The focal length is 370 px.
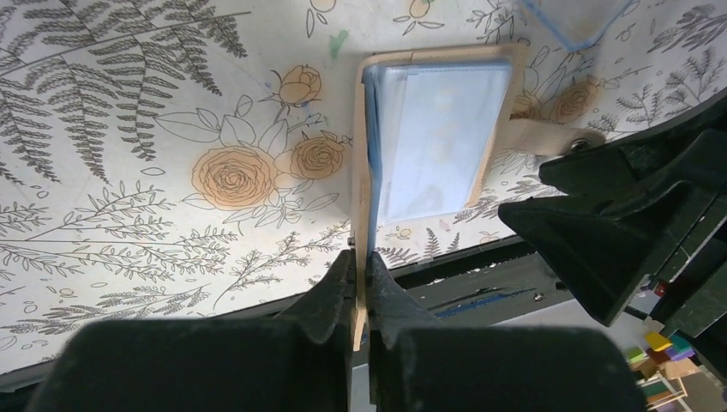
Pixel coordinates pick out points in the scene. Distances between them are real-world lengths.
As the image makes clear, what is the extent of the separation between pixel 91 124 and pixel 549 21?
7.89 inches

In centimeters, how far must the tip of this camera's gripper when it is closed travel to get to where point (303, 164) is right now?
6.2

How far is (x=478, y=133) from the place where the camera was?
0.625 ft

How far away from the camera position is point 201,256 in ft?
0.696

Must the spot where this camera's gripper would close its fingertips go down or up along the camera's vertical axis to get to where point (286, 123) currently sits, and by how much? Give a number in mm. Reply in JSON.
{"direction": "up", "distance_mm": 58}

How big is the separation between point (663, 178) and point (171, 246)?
220mm

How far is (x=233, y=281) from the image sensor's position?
236 mm

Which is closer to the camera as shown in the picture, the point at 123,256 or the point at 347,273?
the point at 347,273

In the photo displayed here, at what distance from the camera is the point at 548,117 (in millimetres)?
208

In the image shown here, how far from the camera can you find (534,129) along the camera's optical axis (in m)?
0.208

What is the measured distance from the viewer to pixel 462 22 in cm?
15.6

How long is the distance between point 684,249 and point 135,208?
0.225 meters

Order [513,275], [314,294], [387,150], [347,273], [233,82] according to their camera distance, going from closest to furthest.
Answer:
1. [314,294]
2. [347,273]
3. [233,82]
4. [387,150]
5. [513,275]

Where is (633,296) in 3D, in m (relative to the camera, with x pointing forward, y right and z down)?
(0.153, 0.113, 0.036)

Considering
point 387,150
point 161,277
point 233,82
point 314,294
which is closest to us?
point 314,294

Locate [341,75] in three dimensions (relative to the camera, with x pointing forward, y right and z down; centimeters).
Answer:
(15.8, -1.0, -5.8)

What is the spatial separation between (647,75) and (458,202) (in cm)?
12.7

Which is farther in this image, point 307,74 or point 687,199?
point 307,74

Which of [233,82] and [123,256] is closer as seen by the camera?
[233,82]

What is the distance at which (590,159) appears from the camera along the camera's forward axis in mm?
195

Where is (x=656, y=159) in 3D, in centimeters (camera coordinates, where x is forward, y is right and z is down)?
(16.8, 13.4, -2.3)

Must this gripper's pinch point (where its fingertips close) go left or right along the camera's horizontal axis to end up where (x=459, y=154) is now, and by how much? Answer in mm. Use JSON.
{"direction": "right", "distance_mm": 53}

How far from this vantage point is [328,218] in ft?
0.717

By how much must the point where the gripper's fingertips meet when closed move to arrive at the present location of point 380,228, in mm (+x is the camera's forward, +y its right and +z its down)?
(88, 12, -7)

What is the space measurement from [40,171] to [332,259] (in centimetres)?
15.6

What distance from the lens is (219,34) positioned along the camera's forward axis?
0.441 ft

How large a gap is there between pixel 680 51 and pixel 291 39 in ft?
0.691
